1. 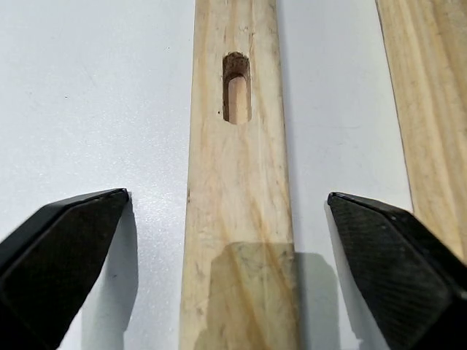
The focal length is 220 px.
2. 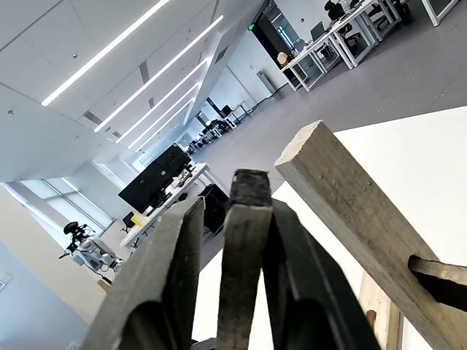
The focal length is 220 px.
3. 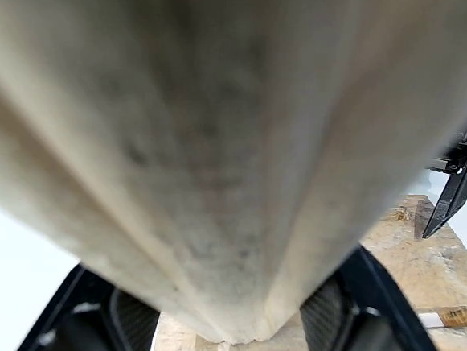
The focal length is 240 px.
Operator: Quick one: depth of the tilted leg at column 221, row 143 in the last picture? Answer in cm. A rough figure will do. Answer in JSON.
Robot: {"value_cm": 4}
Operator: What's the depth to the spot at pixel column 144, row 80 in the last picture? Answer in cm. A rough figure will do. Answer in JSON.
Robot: {"value_cm": 3}
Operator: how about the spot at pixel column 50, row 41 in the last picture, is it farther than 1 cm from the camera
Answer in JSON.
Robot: {"value": true}
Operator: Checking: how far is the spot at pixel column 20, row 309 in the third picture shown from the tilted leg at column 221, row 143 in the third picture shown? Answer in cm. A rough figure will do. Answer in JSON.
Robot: {"value_cm": 23}
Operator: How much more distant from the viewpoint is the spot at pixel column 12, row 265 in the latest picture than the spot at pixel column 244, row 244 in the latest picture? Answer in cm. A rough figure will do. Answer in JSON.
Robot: {"value_cm": 15}
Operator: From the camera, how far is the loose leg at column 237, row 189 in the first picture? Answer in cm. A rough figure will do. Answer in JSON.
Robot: {"value_cm": 8}
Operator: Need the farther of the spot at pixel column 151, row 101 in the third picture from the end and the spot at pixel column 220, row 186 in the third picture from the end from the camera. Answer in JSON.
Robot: {"value": "spot at pixel column 151, row 101 in the third picture from the end"}
